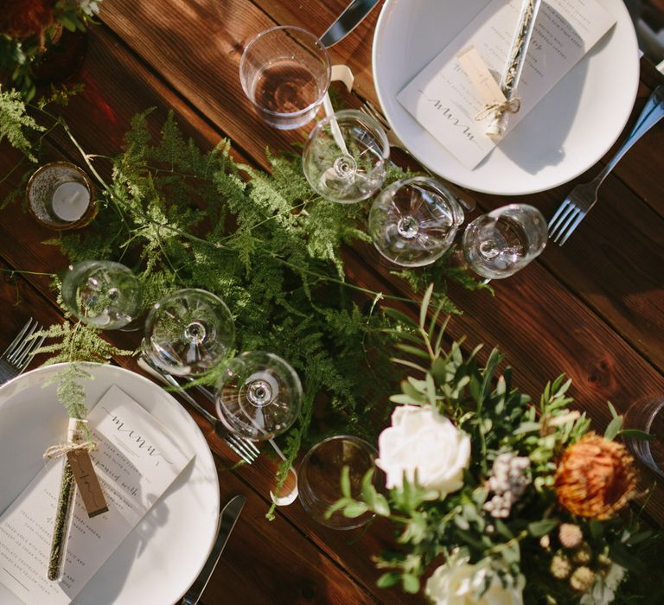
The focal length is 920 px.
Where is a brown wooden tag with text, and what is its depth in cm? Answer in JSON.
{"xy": [87, 481], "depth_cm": 89.9}
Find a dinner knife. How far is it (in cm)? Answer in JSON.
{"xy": [216, 549], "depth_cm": 95.1}
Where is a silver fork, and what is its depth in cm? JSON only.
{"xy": [214, 421], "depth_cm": 94.4}
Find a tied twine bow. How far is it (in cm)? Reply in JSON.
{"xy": [67, 448], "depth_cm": 89.7}
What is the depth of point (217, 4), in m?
0.93
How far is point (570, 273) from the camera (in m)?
0.95
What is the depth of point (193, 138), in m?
0.93
